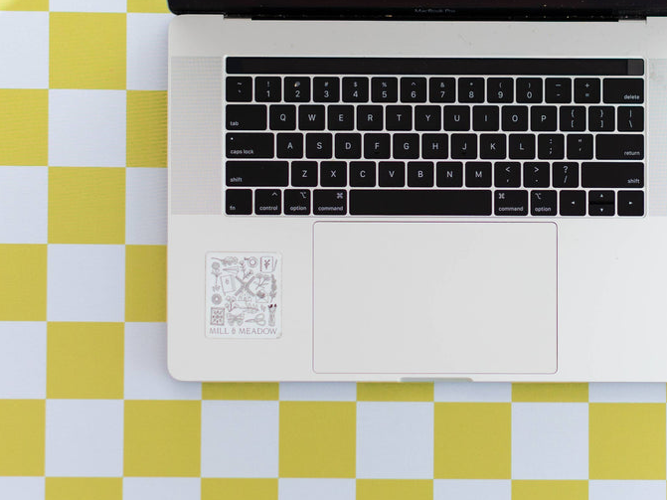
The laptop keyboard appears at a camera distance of 66 centimetres.
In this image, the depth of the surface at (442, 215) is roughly 66 centimetres.
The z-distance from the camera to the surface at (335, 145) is 65 centimetres.
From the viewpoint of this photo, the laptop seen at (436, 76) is 66 centimetres away.
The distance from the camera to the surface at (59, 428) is 68 centimetres.
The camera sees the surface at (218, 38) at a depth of 66 centimetres.
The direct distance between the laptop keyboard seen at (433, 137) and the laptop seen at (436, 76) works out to 4 centimetres.
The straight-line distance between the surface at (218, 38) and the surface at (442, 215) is 19 centimetres.
